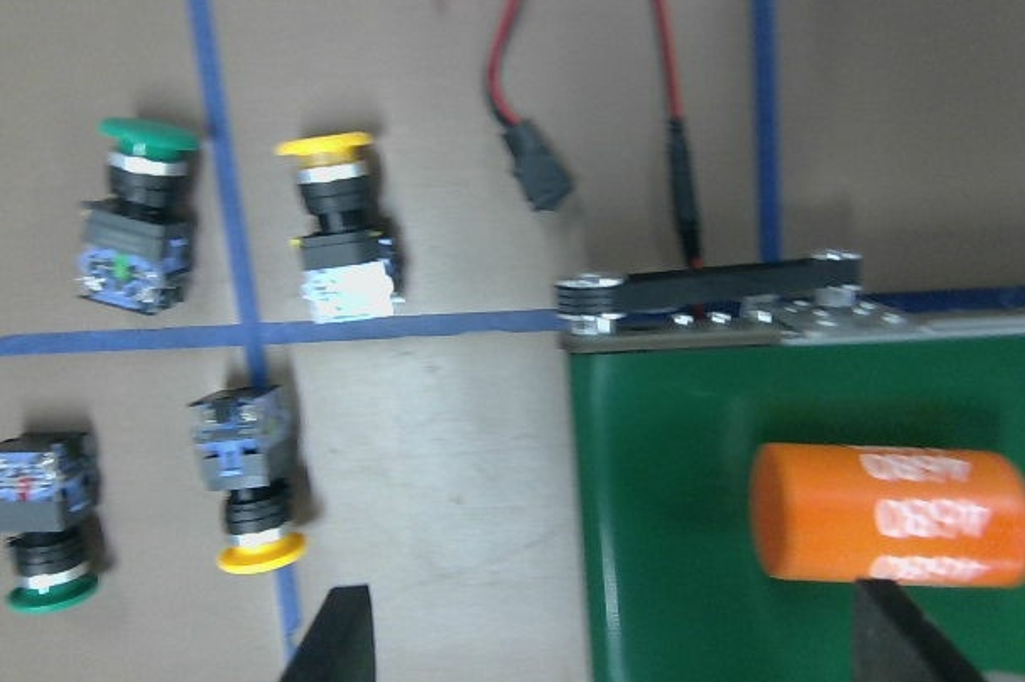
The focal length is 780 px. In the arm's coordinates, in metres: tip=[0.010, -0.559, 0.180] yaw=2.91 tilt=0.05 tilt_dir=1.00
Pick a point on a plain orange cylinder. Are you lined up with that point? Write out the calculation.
Plain orange cylinder: at (921, 517)
Spot straight below the gripper: (588, 428)
Gap right in the image ≈ 0.103 m
Gap up in the image ≈ -0.021 m
Image right, in the arm's axes = (cos(yaw), sin(yaw)) = (cos(2.91), sin(2.91)) = (-0.973, 0.230)
Image up, in the arm's axes = (-sin(yaw), cos(yaw)) = (-0.230, -0.973)
Move = gap right * image right + gap up * image up = 0.103 * (-0.973, 0.230) + (-0.021) * (-0.230, -0.973) = (-0.095, 0.044) m
Goal = tip + move = (0.010, -0.559) + (-0.095, 0.044) = (-0.085, -0.515) m
Length of the move = sqrt((-0.095)^2 + 0.044^2) = 0.105 m
Lined up (within 0.02 m)? 0.105 >= 0.02, so no
